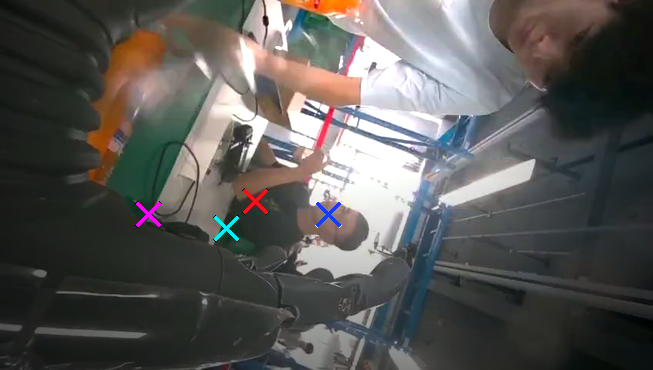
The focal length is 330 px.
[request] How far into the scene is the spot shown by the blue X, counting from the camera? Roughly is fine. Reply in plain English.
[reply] 4 feet or so.
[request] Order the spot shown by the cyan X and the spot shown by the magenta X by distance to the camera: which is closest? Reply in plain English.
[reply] The spot shown by the magenta X.
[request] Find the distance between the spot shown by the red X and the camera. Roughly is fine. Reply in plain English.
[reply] It's roughly 4 feet from the lens.
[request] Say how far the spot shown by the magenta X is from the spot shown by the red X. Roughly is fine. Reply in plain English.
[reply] About 2 feet apart.
